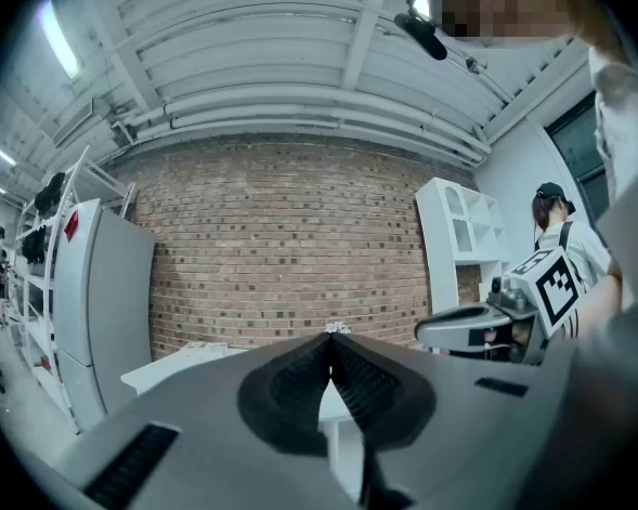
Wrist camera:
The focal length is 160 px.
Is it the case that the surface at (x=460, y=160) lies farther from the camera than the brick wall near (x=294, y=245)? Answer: yes
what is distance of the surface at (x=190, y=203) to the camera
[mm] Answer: 1088 mm
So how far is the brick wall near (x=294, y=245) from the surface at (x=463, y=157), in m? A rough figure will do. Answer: 2.22 m
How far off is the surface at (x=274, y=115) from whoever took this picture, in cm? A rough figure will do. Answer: 112 cm
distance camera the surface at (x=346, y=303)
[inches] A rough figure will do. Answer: 42 in
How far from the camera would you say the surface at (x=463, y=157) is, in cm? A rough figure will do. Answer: 138 cm
